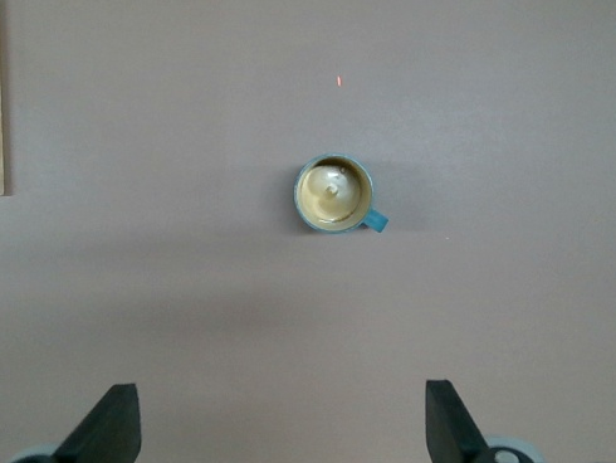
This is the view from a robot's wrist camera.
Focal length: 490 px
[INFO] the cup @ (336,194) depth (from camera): 58.7 cm
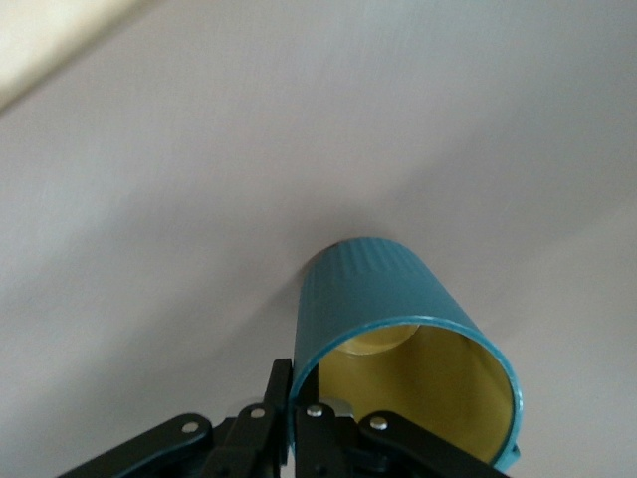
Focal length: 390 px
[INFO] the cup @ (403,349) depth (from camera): 21.6 cm
